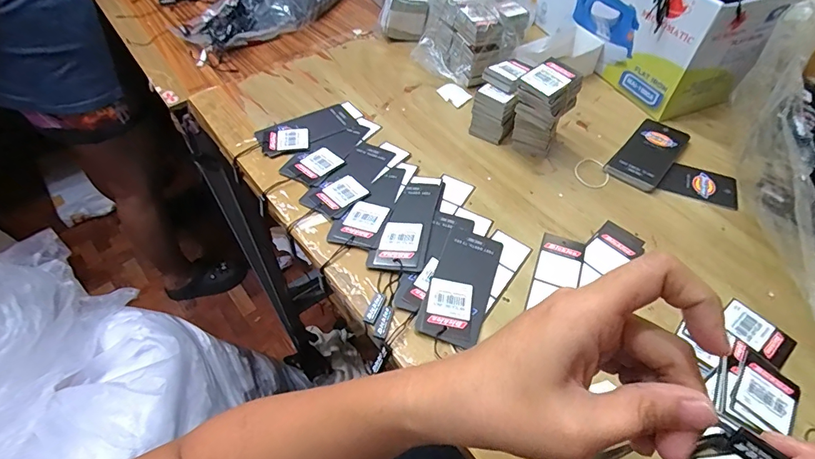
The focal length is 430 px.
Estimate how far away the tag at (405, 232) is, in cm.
39.9
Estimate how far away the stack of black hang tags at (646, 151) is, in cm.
46.3
